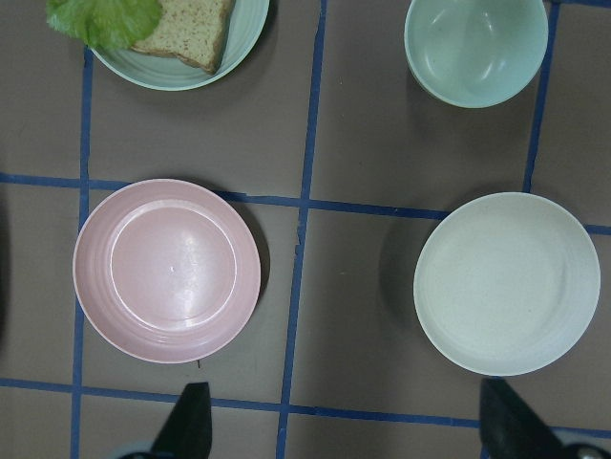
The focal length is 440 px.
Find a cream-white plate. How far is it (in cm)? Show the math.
Location: (508, 276)
Edges: (422, 326), (591, 241)
Apparent span = sqrt((591 - 422)^2 + (326 - 241)^2) = 189 px
Actual span ≈ 19.9 cm
Depth = focal length * actual span / apparent span = 440 * 19.9 / 189 = 46.3 cm
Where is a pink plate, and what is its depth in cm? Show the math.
Location: (166, 267)
Edges: (100, 204), (233, 337)
Apparent span = sqrt((233 - 100)^2 + (337 - 204)^2) = 188 px
Actual span ≈ 20.2 cm
Depth = focal length * actual span / apparent span = 440 * 20.2 / 188 = 47.3 cm
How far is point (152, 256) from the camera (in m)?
0.50
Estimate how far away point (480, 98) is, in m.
0.44
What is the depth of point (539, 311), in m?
0.50
